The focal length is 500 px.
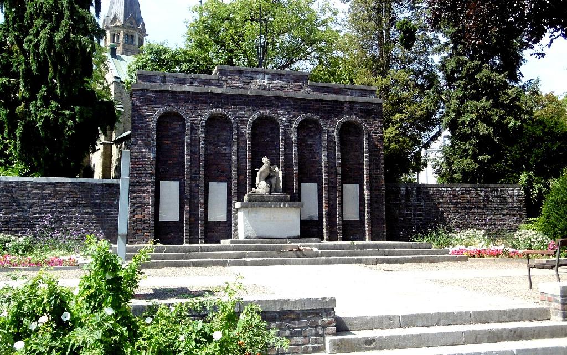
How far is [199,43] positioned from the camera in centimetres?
2906

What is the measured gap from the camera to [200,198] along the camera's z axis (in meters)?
16.6

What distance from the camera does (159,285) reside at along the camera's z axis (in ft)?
27.6

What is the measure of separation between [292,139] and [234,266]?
638 centimetres

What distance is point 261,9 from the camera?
1118 inches

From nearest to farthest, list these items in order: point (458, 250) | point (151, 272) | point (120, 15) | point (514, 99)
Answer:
point (151, 272) < point (458, 250) < point (514, 99) < point (120, 15)

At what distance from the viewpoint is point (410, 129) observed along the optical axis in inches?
1089

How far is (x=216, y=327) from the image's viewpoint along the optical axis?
15.1ft

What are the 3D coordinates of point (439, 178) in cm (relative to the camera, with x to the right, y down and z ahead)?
(843, 6, 2683)

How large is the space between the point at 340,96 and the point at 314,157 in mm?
2460

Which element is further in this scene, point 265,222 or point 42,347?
point 265,222

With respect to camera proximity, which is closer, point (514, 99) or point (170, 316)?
point (170, 316)

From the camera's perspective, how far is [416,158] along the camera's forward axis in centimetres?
2816

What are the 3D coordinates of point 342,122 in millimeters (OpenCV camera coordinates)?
(2159, -2027, 18234)

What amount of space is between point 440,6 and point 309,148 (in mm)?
6326

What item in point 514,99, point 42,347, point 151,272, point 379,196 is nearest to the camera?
point 42,347

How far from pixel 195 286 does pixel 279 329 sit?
3.07 meters

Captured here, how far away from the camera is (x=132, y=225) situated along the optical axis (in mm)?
15836

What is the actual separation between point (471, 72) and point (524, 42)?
31.2 ft

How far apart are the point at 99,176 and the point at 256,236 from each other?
20987 millimetres

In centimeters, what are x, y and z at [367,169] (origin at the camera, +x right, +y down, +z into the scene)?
(308, -28, 1817)

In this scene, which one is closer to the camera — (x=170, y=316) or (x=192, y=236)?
(x=170, y=316)

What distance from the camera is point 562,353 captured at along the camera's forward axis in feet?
19.5
